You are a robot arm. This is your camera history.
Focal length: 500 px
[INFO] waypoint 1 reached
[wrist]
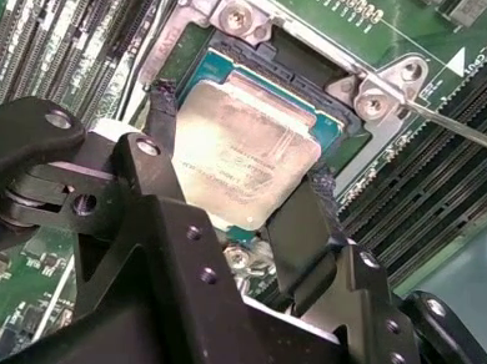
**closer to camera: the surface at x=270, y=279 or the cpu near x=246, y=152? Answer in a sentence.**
The surface at x=270, y=279 and the cpu near x=246, y=152 differ in depth, and the closer of them is the cpu near x=246, y=152.

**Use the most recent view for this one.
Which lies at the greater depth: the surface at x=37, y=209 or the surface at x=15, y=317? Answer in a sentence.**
Of the surface at x=37, y=209 and the surface at x=15, y=317, the one with the larger depth is the surface at x=15, y=317.

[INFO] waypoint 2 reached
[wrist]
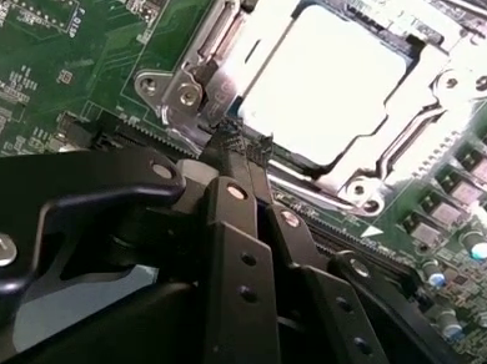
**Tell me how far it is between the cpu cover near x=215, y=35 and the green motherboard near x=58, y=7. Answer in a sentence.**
The actual distance between the cpu cover near x=215, y=35 and the green motherboard near x=58, y=7 is close to 4.9 cm.

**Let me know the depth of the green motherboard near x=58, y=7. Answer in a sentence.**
The distance between the lens and the green motherboard near x=58, y=7 is 14.8 cm.

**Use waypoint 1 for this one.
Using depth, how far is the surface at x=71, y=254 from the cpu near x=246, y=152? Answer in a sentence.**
As the crow flies, the surface at x=71, y=254 to the cpu near x=246, y=152 is 8.3 cm.

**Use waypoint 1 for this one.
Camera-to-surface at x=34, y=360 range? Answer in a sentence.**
The z-distance from the camera to the surface at x=34, y=360 is 5.7 cm.

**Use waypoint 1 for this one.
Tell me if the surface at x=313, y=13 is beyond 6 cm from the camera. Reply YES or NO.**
YES.

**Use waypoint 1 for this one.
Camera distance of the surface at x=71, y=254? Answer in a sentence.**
Seen from the camera, the surface at x=71, y=254 lies at a depth of 18.1 cm.

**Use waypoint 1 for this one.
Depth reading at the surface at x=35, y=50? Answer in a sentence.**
Along the camera's viewing axis, the surface at x=35, y=50 is 13.4 cm out.

